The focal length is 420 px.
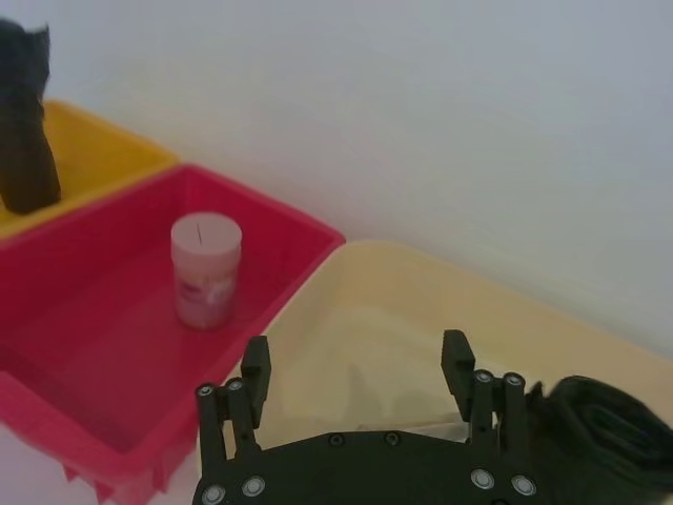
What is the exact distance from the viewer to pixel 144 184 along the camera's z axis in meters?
0.342

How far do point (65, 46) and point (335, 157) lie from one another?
344 mm

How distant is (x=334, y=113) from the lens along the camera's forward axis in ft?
1.141

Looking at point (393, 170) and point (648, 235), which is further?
point (393, 170)

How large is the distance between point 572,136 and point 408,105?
0.116 metres

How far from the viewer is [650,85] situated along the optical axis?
9.46 inches

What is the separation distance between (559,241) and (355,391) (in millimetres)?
194

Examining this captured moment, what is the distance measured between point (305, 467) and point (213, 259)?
19.5cm

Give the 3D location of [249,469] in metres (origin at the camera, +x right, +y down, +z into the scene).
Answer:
(-0.021, 0.055, 0.104)

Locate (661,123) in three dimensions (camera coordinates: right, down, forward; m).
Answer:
(0.198, -0.078, 0.247)

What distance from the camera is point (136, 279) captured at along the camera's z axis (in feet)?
1.116

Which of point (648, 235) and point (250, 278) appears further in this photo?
point (250, 278)

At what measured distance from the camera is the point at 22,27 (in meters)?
0.299

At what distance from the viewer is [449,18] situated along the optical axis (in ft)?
0.892

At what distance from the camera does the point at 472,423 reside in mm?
133

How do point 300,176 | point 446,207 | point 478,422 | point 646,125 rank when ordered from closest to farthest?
point 478,422
point 646,125
point 446,207
point 300,176

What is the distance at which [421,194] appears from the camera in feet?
1.153

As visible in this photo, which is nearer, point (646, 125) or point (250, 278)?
point (646, 125)

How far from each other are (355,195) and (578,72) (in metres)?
0.191

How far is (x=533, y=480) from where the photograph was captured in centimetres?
10.2

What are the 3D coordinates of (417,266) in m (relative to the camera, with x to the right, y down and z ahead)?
(0.069, 0.011, 0.337)

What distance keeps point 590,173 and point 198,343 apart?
0.995 ft

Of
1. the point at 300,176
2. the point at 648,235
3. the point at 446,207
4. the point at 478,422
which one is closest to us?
the point at 478,422
